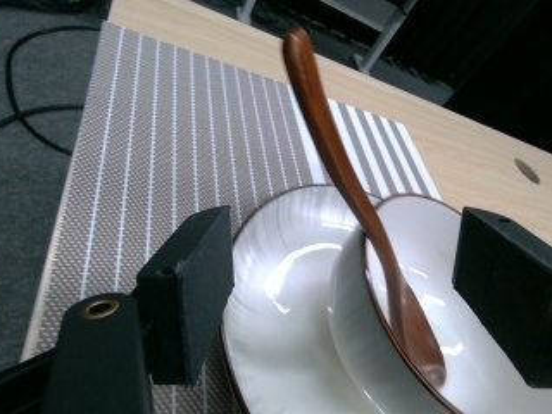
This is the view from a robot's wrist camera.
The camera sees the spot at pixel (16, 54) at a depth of 114.2 centimeters.
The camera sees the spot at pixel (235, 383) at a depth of 15.8 centimeters.
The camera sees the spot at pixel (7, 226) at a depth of 85.2 centimeters.
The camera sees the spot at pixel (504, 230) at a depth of 8.1 centimeters.
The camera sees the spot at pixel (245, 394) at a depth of 16.0 centimeters.
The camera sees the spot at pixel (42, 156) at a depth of 98.6 centimeters.
